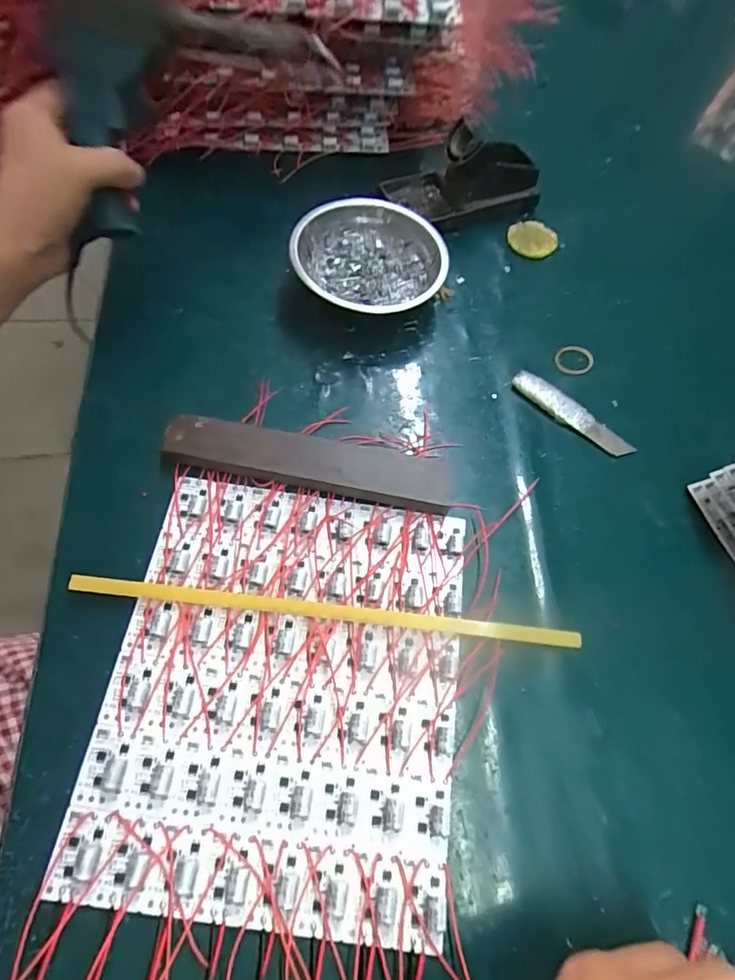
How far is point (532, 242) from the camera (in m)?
0.486
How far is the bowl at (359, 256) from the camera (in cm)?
43.3
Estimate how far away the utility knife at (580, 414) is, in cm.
40.1
